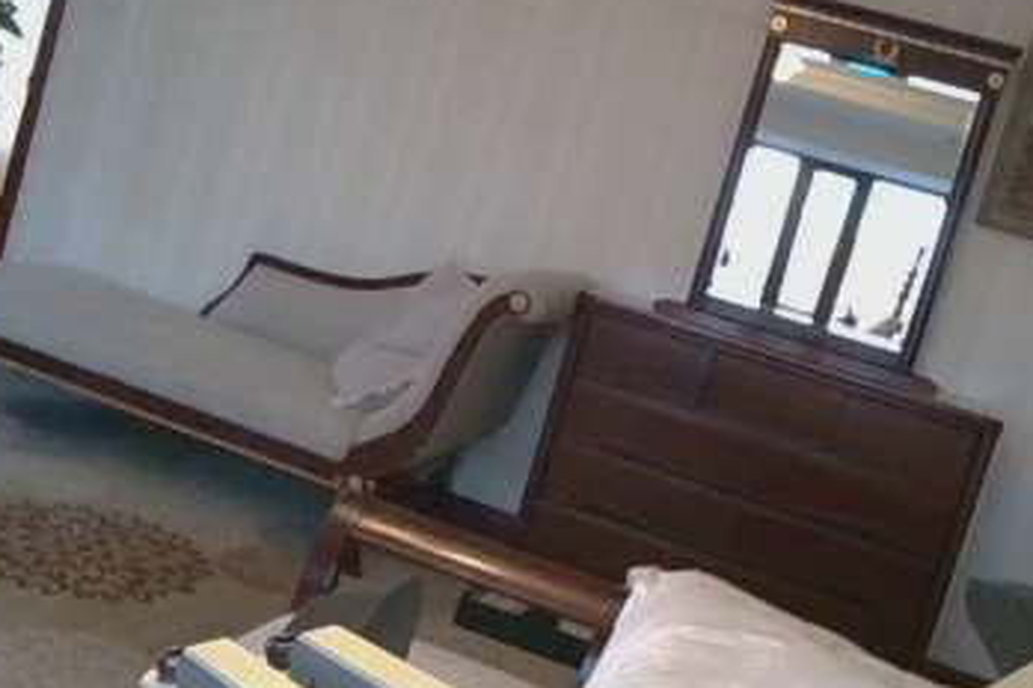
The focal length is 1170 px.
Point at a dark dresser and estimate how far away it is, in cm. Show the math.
Pixel: (805, 475)
Edges: (551, 416), (962, 535)
Size in pixels = √((962 − 551)² + (535 − 416)²) = 428 px
Physical size ≈ 111.6 cm
Distance = focal length × physical size / size in pixels = 1170 × 111.6 / 428 = 305.1 cm
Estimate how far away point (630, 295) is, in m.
3.591
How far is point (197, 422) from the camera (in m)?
3.060
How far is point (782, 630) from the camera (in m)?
1.521
